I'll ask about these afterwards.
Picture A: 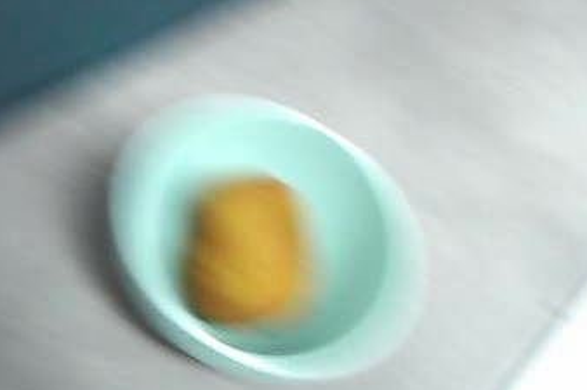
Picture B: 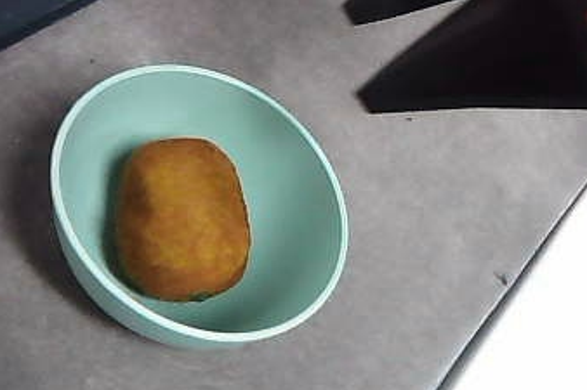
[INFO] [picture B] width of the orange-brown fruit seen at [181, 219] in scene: 54 millimetres
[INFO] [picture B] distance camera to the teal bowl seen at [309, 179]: 347 millimetres
